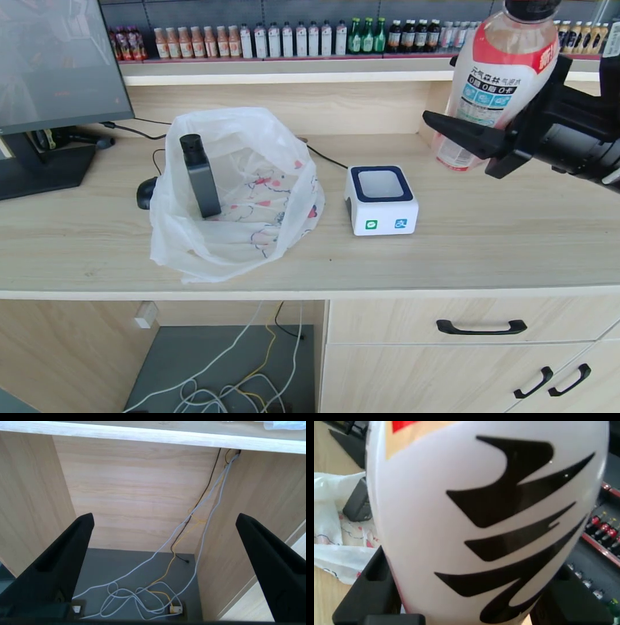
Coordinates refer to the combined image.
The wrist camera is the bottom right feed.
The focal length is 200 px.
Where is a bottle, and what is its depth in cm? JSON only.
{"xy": [495, 523], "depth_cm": 5.2}
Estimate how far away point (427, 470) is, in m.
0.047
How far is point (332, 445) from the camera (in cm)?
70.4
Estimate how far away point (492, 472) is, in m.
0.047
